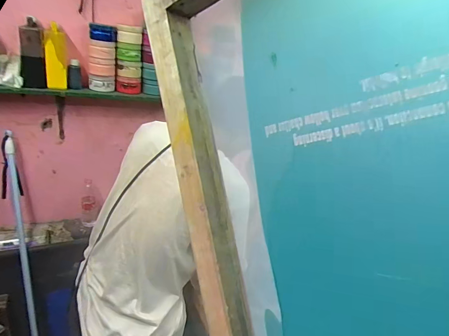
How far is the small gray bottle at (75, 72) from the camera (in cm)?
110.2
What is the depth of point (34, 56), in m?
0.980
